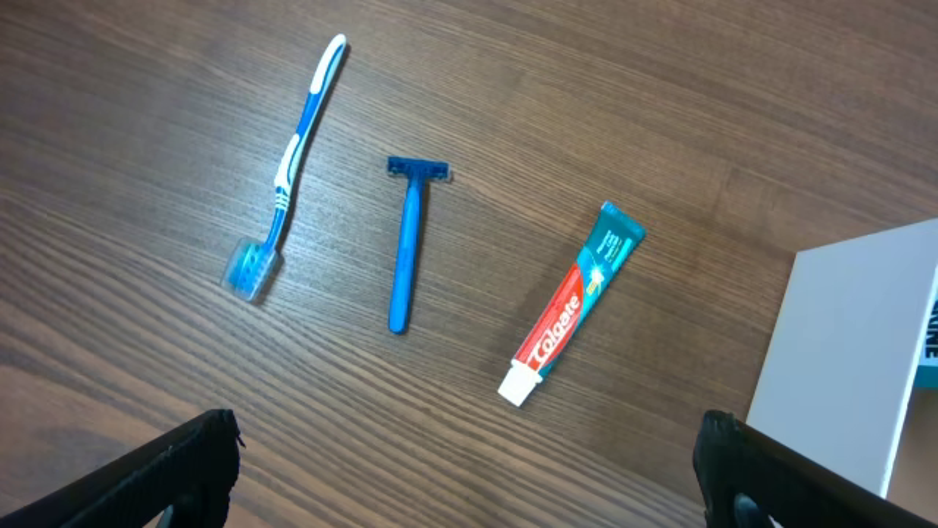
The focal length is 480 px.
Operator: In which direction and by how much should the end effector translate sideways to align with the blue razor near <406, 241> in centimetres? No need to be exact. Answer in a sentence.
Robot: To be in line with the blue razor near <406, 241>, the fingertips should slide 4 cm left.
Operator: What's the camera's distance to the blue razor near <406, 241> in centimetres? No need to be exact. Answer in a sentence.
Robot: Measured from the camera, the blue razor near <406, 241> is 30 cm away.
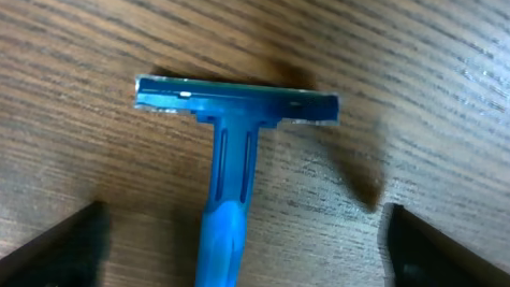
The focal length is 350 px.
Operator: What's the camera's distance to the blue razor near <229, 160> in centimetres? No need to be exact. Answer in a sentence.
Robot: Measured from the camera, the blue razor near <229, 160> is 7 cm away.
